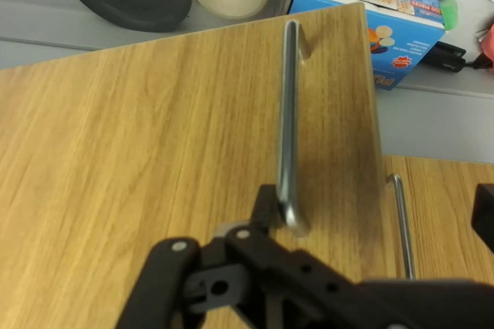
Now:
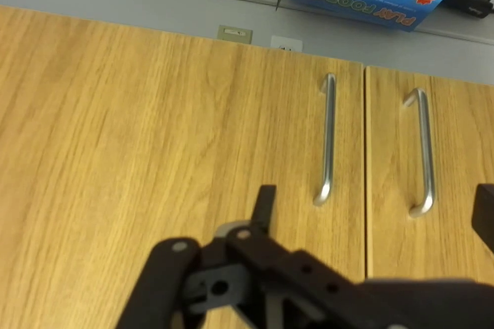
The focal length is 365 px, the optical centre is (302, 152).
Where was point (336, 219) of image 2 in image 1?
hidden
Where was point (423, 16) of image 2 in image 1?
[401, 77]
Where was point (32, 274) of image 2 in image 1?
out of view
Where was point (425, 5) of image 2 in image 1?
[402, 68]
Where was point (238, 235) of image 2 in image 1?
on the gripper
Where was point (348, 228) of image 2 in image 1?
hidden
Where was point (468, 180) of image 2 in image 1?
[447, 256]
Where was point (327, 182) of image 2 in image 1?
hidden
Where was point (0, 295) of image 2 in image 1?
out of view
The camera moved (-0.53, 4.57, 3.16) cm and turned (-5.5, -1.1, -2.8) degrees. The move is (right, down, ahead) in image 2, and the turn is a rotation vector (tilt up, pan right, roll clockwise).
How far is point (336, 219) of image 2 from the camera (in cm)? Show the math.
Same point in image 1: hidden, so can't triangulate
Depth ≈ 27.5 cm
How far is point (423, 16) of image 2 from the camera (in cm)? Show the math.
Same point in image 1: (401, 77)
Lens distortion: small
Corrected for the turn = (401, 77) rotated by (5.5, 1.1, 2.8) degrees = (416, 44)
Parallax in y = 44 - 16 = 28 px
Pixels from centre = 44 - 152 = -108 px
Depth = (focal length × move down - pixels from centre × move ahead) / parallax = (365 × 4.57 - (-108) × 3.16) / 28 = (1668.05 - (-341.28)) / 28 = 2009.33 / 28 = 71.8 cm
